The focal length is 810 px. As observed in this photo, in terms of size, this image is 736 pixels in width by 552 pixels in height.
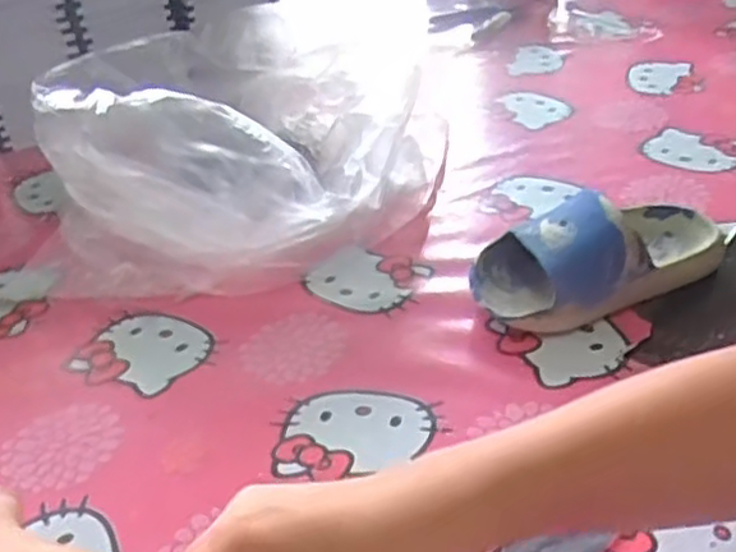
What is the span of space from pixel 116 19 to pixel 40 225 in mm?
229

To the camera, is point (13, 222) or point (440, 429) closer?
point (440, 429)

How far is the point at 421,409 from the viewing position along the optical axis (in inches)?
18.42

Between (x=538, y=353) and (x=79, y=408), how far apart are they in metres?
0.279

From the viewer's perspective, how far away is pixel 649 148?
0.693 m

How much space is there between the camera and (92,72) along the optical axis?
2.055 ft

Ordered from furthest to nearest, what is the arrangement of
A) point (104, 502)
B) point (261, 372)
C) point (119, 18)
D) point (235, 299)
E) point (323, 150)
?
point (119, 18)
point (323, 150)
point (235, 299)
point (261, 372)
point (104, 502)

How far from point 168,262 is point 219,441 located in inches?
6.50

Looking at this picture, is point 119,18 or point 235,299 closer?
point 235,299

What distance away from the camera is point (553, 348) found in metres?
0.497

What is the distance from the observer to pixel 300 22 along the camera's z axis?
1519mm

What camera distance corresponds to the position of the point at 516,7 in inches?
39.33

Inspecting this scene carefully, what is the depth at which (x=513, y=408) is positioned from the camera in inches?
18.17

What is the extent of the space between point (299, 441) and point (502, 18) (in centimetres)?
69.0

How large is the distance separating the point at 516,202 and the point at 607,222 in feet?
0.501

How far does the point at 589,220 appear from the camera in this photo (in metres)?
0.500

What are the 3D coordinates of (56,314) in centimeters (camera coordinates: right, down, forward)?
(-21.7, 2.7, 56.5)

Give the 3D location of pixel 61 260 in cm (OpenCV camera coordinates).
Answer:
(-22.5, -1.2, 59.7)

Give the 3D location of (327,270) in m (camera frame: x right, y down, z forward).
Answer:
(-0.029, -0.004, 0.583)

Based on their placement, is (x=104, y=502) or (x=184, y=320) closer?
(x=104, y=502)

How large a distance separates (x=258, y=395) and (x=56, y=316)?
0.574 ft

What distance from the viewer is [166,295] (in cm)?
57.0

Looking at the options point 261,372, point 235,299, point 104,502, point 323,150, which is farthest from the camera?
point 323,150
